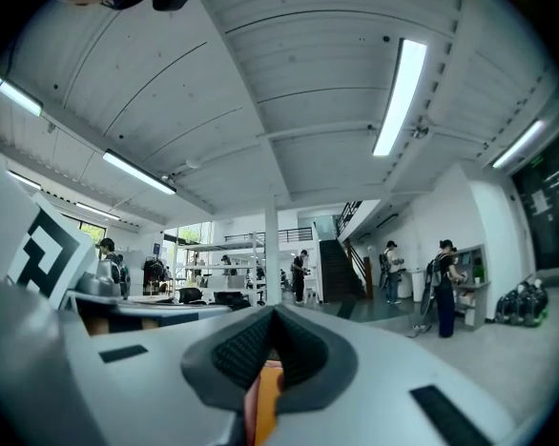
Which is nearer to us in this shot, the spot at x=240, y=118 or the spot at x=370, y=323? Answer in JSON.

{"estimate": "spot at x=240, y=118"}

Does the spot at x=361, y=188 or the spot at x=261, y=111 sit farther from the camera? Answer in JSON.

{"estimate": "spot at x=361, y=188"}

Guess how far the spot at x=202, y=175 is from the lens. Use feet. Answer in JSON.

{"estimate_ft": 7.2}

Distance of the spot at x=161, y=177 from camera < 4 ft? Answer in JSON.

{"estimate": false}

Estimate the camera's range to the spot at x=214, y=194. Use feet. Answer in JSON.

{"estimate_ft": 9.3}

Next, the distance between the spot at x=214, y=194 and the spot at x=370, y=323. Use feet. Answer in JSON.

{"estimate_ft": 12.8}

